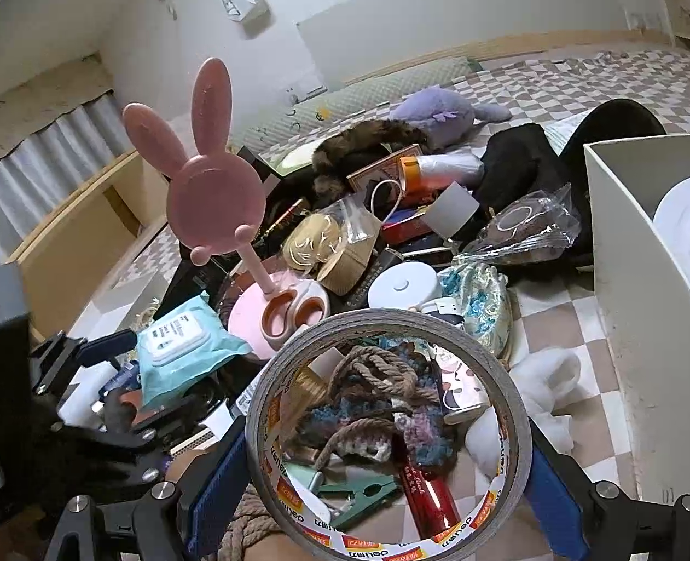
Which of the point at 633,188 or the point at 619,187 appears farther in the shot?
the point at 633,188

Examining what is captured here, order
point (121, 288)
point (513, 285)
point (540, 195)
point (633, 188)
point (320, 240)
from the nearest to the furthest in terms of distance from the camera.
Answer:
1. point (633, 188)
2. point (540, 195)
3. point (513, 285)
4. point (320, 240)
5. point (121, 288)

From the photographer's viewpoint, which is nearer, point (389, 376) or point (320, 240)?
point (389, 376)

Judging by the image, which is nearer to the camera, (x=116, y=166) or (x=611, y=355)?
(x=611, y=355)

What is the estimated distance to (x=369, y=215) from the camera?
0.951 ft

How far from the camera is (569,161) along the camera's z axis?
0.24m

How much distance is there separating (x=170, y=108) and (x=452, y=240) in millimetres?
1448

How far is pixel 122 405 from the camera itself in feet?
0.91

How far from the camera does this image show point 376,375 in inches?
7.03

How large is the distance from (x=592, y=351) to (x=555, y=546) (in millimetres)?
147

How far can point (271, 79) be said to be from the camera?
42.74 inches

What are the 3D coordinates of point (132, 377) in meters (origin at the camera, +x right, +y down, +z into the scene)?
(-0.269, 0.107, 0.348)

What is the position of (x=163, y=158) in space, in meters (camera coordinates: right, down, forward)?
(-0.125, -0.086, 0.197)

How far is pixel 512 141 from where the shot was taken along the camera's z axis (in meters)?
0.29

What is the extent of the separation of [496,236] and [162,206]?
1.22m

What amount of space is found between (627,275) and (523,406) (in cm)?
8.7

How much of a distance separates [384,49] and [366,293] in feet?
3.53

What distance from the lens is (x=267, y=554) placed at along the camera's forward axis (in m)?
0.12

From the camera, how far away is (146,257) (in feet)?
2.72

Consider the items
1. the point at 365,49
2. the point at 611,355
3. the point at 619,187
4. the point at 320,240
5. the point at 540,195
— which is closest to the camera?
the point at 619,187

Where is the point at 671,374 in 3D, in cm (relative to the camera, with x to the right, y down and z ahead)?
(10.6, 2.6, 6.8)

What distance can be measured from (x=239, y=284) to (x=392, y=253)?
17.3 centimetres

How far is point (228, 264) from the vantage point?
402mm
